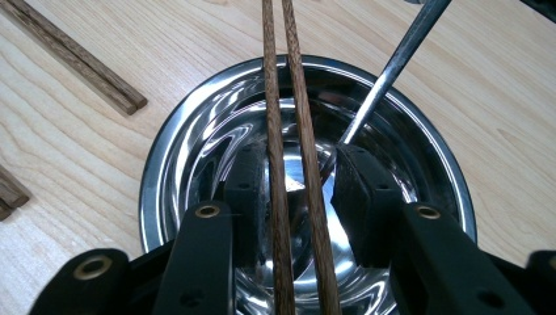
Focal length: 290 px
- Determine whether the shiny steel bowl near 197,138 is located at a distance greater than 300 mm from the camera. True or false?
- False
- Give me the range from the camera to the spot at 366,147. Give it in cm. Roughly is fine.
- 15 cm
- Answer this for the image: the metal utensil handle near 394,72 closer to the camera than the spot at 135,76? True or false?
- True
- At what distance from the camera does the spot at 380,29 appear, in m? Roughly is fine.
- 0.23 m
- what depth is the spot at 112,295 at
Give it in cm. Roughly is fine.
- 5 cm
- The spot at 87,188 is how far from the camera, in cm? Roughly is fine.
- 15 cm
